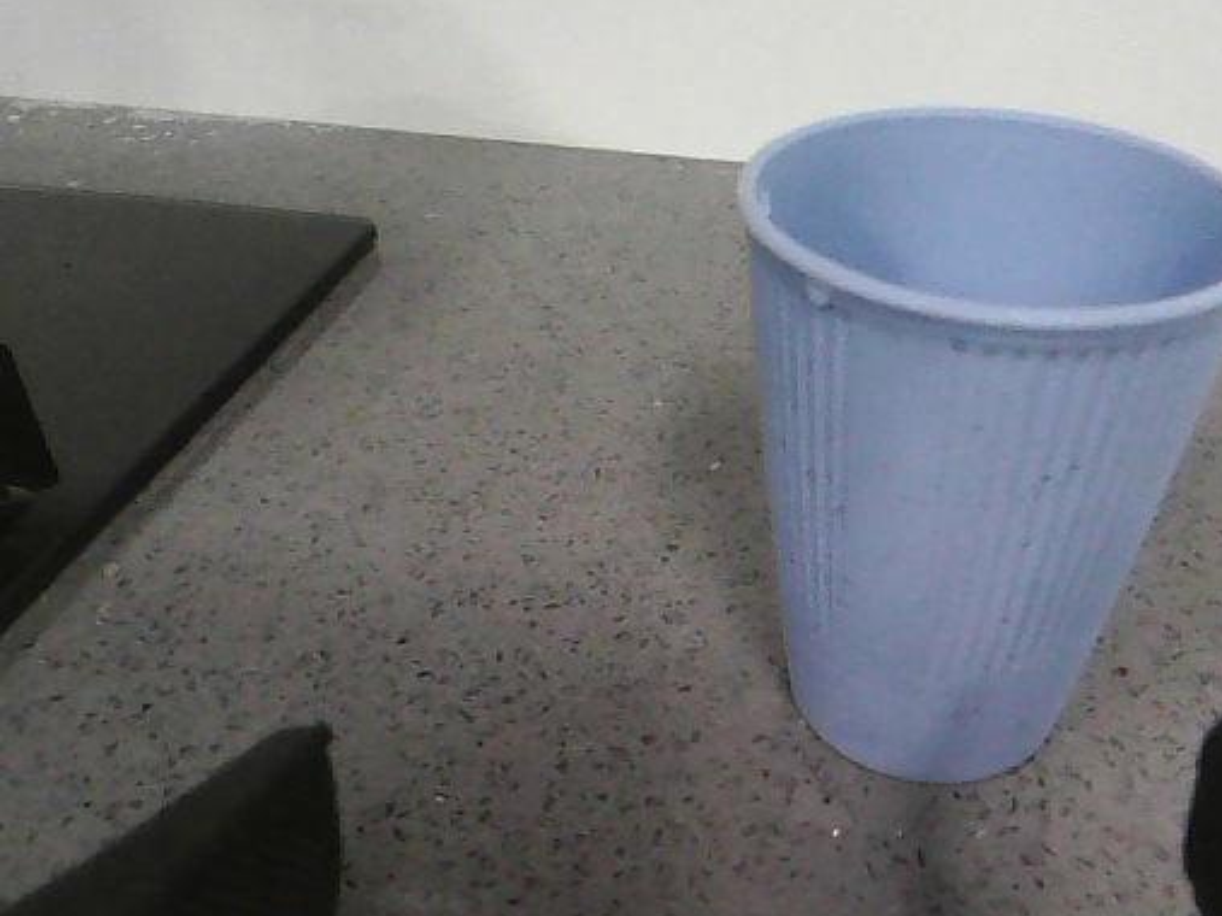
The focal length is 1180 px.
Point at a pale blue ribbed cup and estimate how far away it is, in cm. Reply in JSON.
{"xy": [1047, 360], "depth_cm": 15.2}
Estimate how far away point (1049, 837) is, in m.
0.21
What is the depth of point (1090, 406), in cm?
15.7
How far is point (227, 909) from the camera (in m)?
0.08
